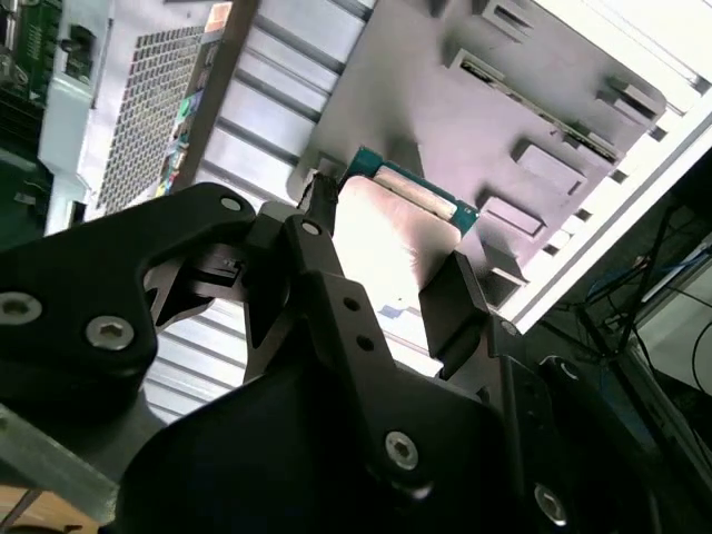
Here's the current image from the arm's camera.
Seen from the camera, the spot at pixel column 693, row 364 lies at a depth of 55 in.
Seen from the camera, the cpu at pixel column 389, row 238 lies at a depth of 6 in.
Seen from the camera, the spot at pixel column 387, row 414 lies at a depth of 3 in.
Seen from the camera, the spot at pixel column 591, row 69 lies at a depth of 12 in.
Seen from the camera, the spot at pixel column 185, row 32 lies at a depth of 9 in.
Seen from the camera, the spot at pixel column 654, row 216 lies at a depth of 50 in.
